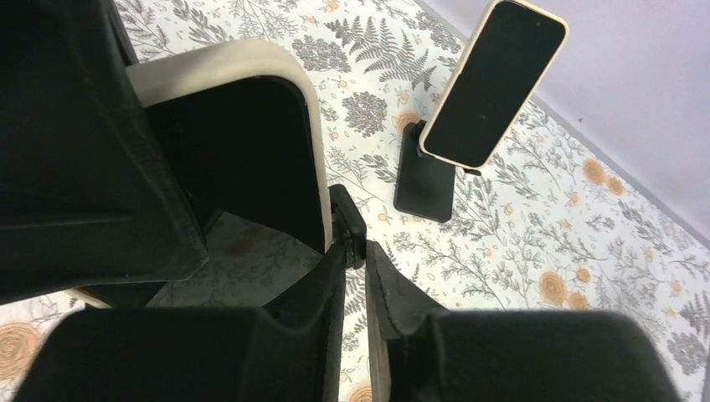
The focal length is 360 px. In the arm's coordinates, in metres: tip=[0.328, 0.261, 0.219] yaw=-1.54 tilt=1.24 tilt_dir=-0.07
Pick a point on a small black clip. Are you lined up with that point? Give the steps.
Small black clip: pixel (349, 219)
Going straight down, the gripper lands at: (356, 249)
Error right in the image ≈ -0.009 m
Error up in the image ≈ 0.006 m
Image right, in the arm's axes = (cos(yaw), sin(yaw)) = (cos(-1.54), sin(-1.54)) = (0.031, -1.000)
Image up, in the arm's axes = (-sin(yaw), cos(yaw)) = (1.000, 0.031)
Move = error right × image right + error up × image up = -0.009 × (0.031, -1.000) + 0.006 × (1.000, 0.031) = (0.006, 0.009) m
New position = tip + move = (0.328, 0.261) + (0.006, 0.009) = (0.334, 0.270) m
Length of the move = √(0.006² + 0.009²) = 0.011 m
Lined up (within 0.02 m)? 0.011 < 0.02, so yes
